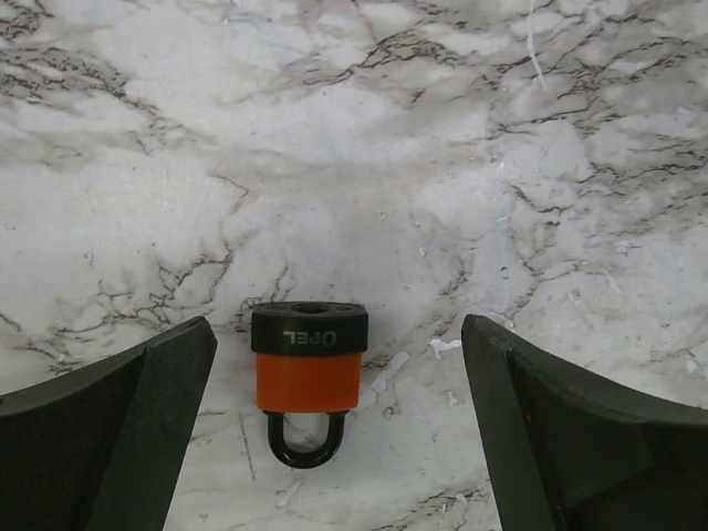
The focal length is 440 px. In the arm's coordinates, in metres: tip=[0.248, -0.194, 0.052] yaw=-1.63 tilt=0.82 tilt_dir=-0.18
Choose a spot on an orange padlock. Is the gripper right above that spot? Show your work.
Orange padlock: at (308, 377)
Spot straight below the gripper: (333, 316)
Error right in the picture ≈ -0.011 m
Error up in the picture ≈ -0.024 m
Picture right, in the arm's axes = (cos(yaw), sin(yaw)) = (cos(-1.63), sin(-1.63)) = (-0.059, -0.998)
Picture up, in the arm's axes = (-sin(yaw), cos(yaw)) = (0.998, -0.059)
Move = error right · picture right + error up · picture up = -0.011 · (-0.059, -0.998) + (-0.024) · (0.998, -0.059) = (-0.023, 0.012) m
Target = tip + move = (0.248, -0.194) + (-0.023, 0.012) = (0.225, -0.182) m
Length of the move = √((-0.023)² + 0.012²) = 0.026 m
Lined up (within 0.02 m)? 0.026 ≥ 0.02, so no
